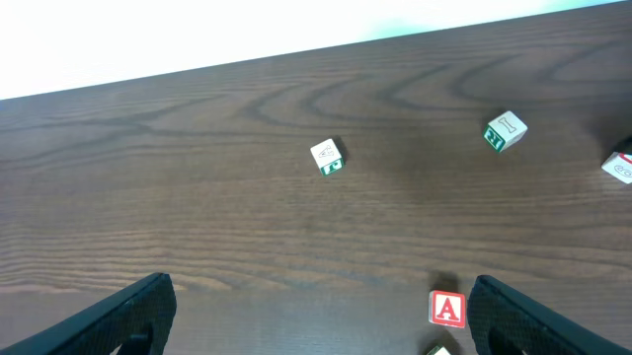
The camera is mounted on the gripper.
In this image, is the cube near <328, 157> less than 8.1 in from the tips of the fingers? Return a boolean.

False

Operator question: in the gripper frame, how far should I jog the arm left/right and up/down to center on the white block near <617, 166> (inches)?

Right by 12.4 in / down by 2.5 in.

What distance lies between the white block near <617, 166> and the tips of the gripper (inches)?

15.7 in.

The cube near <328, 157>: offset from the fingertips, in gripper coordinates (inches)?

Right by 0.5 in / down by 3.0 in / forward by 11.5 in.

